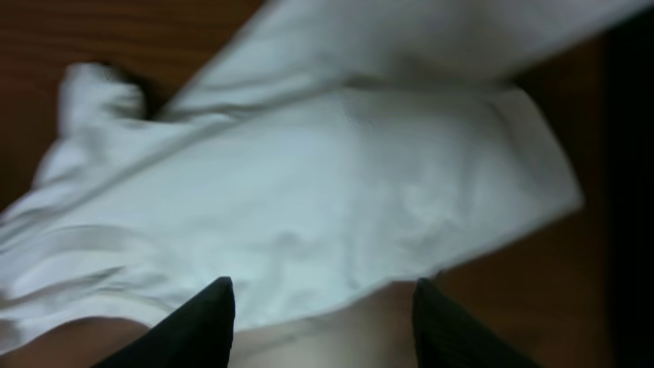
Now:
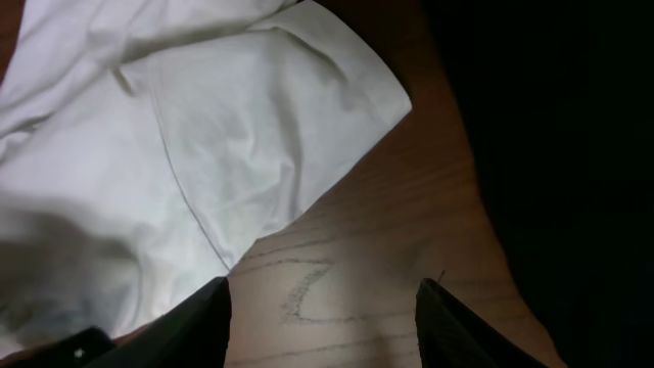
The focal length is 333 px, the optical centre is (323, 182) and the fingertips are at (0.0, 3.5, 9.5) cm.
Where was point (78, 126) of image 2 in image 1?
[287, 128]
